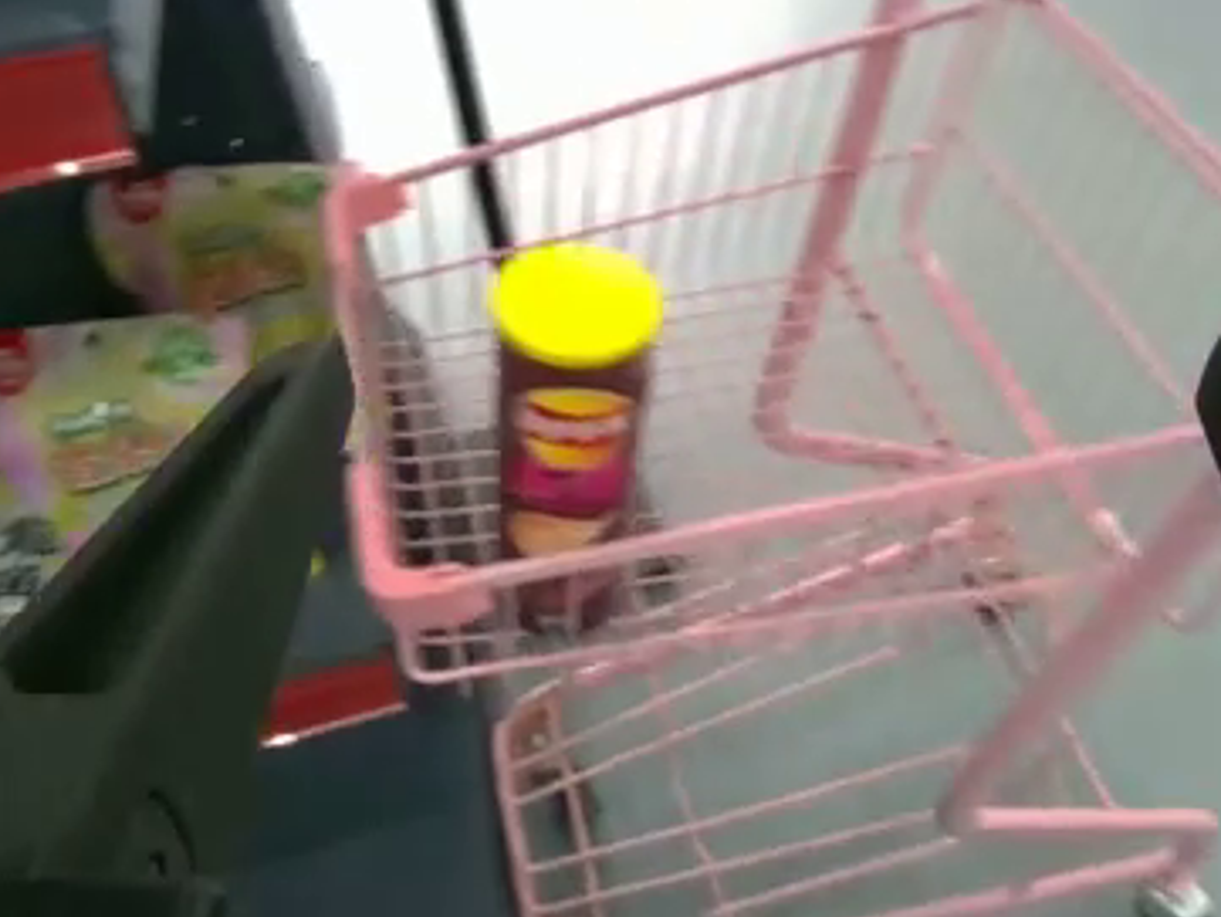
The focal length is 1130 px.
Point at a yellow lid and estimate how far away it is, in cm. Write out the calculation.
Position in the image: (573, 289)
Edges: (492, 306), (661, 306)
Size in pixels = 661 - 492 = 169 px
Physical size ~ 6.9 cm
Depth = focal length * physical size / size in pixels = 1130 * 6.9 / 169 = 46.1 cm
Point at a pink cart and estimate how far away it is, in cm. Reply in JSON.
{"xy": [897, 732], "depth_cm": 117.7}
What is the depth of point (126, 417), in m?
0.63
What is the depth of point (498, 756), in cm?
106.0
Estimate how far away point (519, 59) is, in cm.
209.1
